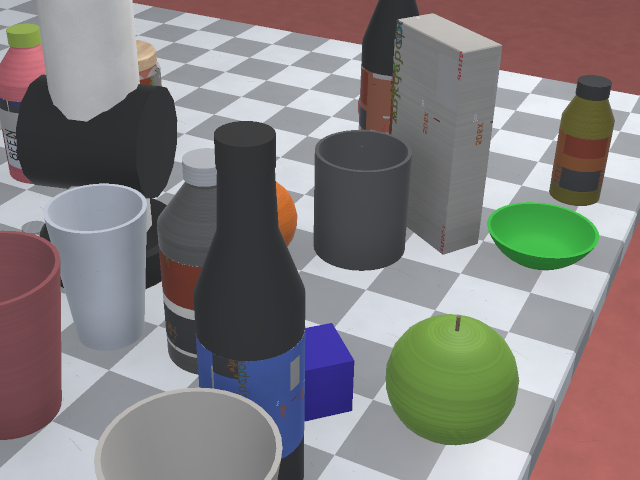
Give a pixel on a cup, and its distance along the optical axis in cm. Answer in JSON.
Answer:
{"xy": [102, 261], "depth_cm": 61.8}

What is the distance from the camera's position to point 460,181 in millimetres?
754

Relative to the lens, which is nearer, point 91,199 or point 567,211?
point 91,199

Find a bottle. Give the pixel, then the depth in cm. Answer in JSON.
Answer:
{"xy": [253, 292], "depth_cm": 46.2}

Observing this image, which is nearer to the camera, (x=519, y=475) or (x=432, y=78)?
(x=519, y=475)

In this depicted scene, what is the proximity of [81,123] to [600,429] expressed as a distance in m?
1.119

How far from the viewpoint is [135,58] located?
678 millimetres

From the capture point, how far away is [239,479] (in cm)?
49.6

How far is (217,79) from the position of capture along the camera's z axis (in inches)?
44.28

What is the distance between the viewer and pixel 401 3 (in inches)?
31.82

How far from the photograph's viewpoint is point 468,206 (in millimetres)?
773

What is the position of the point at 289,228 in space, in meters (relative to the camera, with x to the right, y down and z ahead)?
(-0.025, -0.009, 0.745)

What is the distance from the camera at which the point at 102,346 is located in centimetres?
66.4

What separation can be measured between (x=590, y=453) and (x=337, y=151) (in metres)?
0.890

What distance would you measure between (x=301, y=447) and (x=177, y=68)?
2.375 ft

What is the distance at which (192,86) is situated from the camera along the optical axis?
110.4cm

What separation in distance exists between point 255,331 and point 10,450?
0.215 m

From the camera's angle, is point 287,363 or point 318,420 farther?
point 318,420

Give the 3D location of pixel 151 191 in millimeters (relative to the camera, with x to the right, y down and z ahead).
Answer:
(-129, -37, 702)
